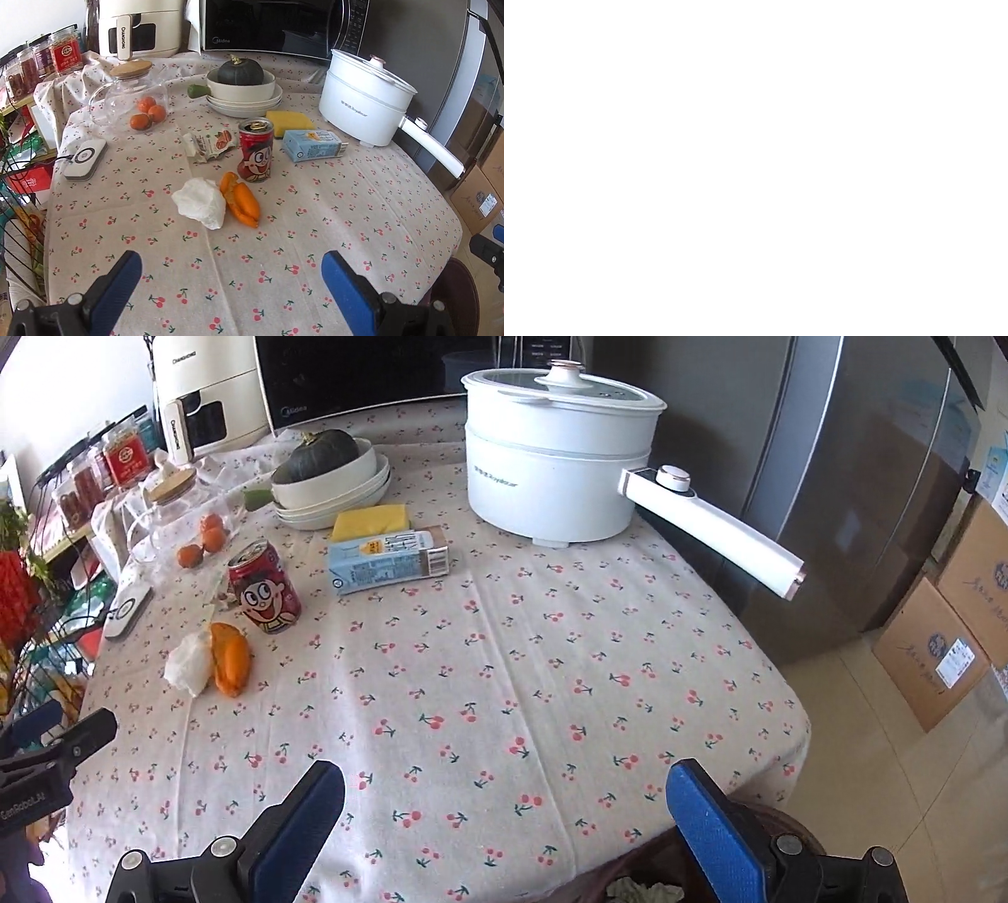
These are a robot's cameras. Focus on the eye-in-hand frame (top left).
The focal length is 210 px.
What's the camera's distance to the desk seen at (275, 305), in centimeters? Looks like 20.1 cm.
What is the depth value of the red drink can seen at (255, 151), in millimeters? Roughly 273 mm.
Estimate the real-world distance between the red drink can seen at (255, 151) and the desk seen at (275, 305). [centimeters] Just about 18.7 cm.
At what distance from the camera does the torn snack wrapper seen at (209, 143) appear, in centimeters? 35.6 cm.
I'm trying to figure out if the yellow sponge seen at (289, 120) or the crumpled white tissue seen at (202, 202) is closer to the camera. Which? The crumpled white tissue is closest.
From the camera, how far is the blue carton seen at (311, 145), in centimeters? The blue carton seen at (311, 145) sits about 32.2 cm away.
